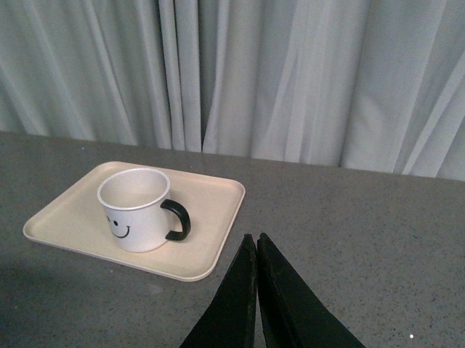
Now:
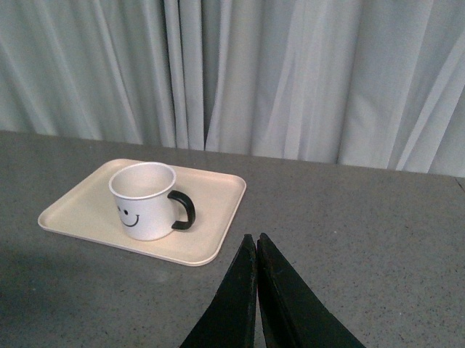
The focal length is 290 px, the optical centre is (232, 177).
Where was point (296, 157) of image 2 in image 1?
[297, 160]
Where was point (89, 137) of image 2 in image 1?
[82, 137]
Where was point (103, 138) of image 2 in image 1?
[96, 138]
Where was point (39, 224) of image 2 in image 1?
[24, 233]
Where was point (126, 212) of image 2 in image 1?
[115, 223]
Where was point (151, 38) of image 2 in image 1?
[145, 34]
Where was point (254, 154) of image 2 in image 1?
[254, 156]
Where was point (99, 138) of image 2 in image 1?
[92, 138]
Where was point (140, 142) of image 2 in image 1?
[134, 143]
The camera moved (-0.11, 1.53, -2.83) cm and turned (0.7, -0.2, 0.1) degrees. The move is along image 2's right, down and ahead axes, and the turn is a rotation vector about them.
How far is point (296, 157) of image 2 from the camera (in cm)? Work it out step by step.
Match in image 1: (297, 160)
Lens distortion: small
Without the rotation = (297, 160) rotated by (-0.7, 0.2, -0.1) degrees = (298, 163)
Shift in y = 163 - 157 = 6 px, too small to triangulate
Estimated depth ≈ 64.0 cm
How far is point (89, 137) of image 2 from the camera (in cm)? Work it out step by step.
Match in image 1: (82, 137)
Lens distortion: small
Without the rotation = (82, 137) rotated by (-0.7, 0.2, -0.1) degrees = (83, 141)
Shift in x = 83 - 89 = -6 px, too small to triangulate
Estimated depth ≈ 74.8 cm
